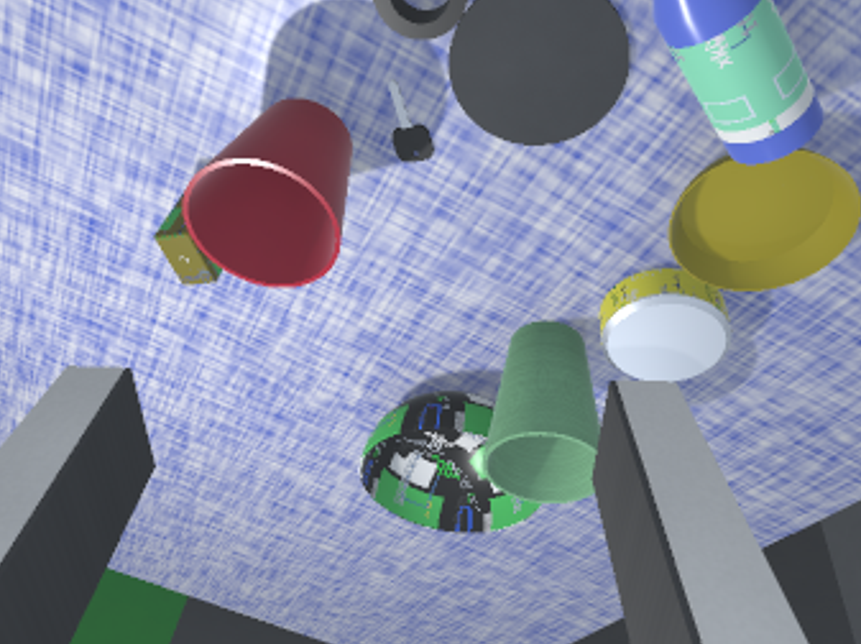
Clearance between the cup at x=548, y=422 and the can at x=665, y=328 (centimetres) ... 1.6
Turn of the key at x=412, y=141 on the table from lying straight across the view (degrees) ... 75
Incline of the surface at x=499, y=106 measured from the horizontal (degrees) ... 0
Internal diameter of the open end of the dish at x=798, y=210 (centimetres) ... 10.2
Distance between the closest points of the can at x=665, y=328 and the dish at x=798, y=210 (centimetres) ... 0.9
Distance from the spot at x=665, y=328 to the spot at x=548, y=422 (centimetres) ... 10.3
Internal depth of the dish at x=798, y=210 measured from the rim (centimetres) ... 1.9
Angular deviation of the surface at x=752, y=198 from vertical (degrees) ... 90
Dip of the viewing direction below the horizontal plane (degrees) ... 44
